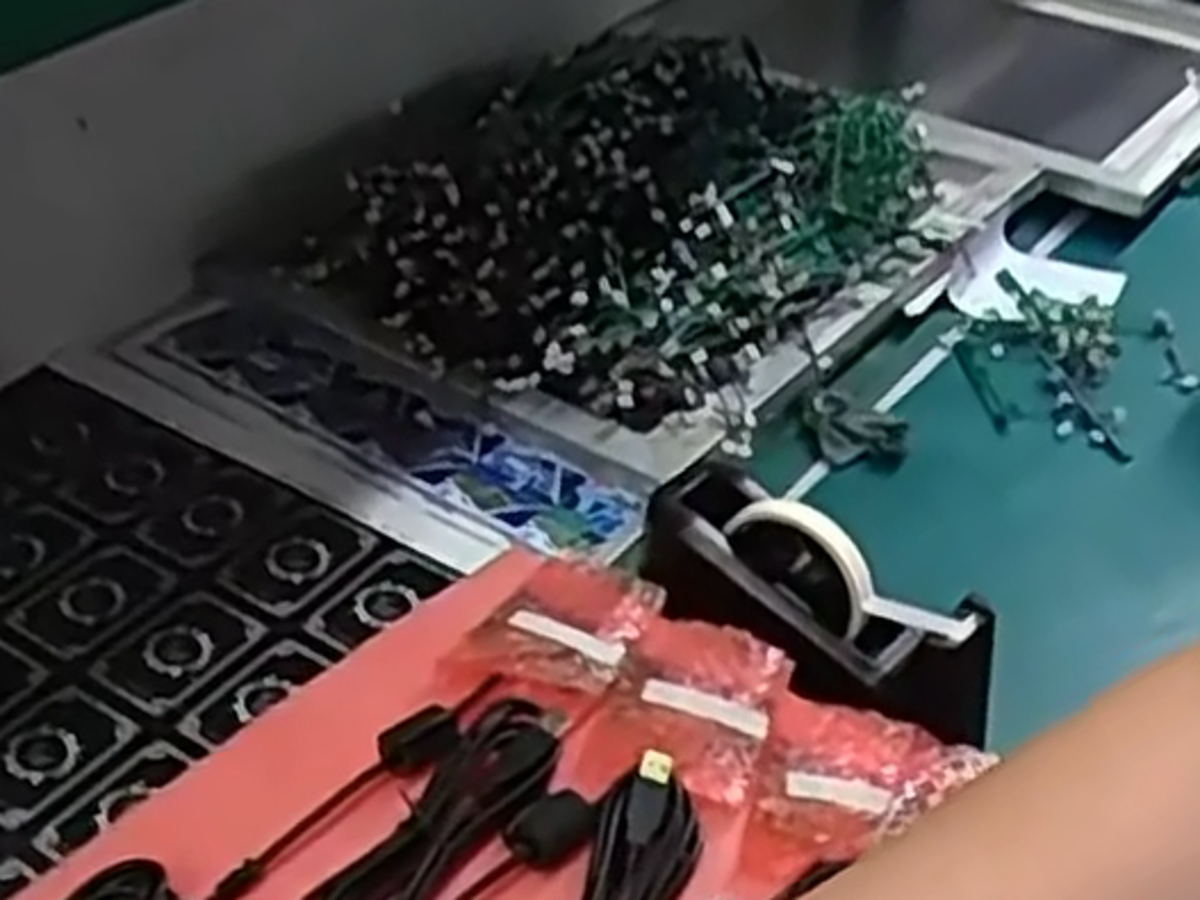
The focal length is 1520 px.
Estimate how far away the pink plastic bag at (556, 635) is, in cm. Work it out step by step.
Edge pixels: (451, 661), (660, 597)
Actual size ≈ 10.0 cm
Apparent size = sqrt((660 - 451)^2 + (661 - 597)^2) = 219 px
Depth = focal length * actual size / apparent size = 1520 * 10.0 / 219 = 69.4 cm
